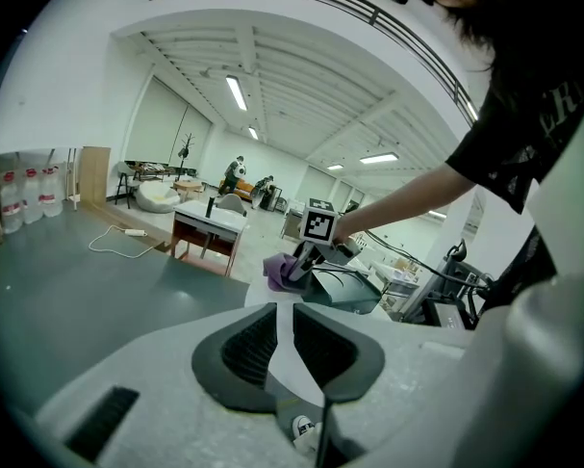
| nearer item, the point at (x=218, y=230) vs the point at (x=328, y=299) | point at (x=328, y=299) |
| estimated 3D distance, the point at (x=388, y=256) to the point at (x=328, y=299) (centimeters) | 536 |
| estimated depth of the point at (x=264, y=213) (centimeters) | 508 |
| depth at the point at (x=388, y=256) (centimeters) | 453 |
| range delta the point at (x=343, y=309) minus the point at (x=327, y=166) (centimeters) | -442 |
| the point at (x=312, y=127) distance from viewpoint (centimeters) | 314 |
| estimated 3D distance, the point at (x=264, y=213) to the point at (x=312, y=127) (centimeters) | 312 |
